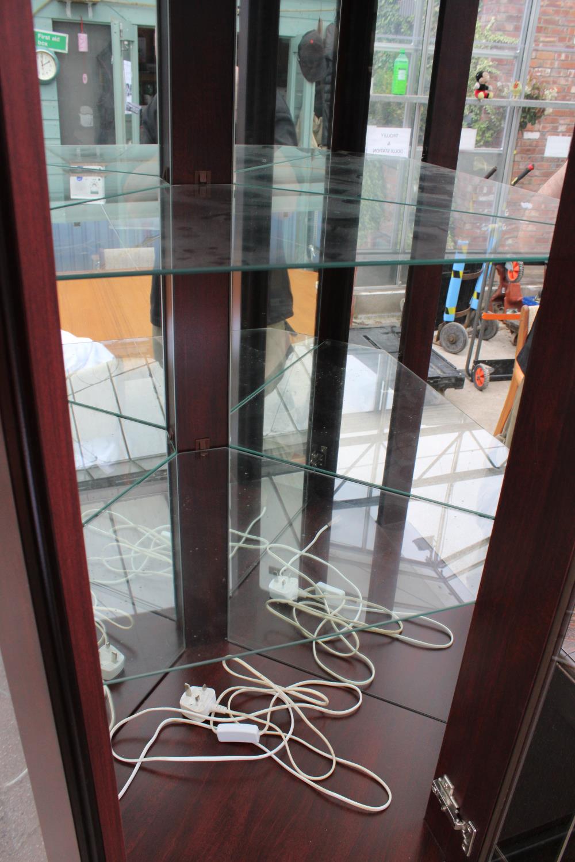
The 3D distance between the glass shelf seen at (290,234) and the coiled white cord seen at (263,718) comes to 646 millimeters.
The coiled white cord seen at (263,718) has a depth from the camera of 1261 millimeters.
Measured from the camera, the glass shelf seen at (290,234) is 945 millimeters away.
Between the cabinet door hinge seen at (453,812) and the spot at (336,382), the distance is 696 millimeters.
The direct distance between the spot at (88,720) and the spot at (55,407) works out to 277 millimeters.
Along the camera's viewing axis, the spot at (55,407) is 722 millimeters out.
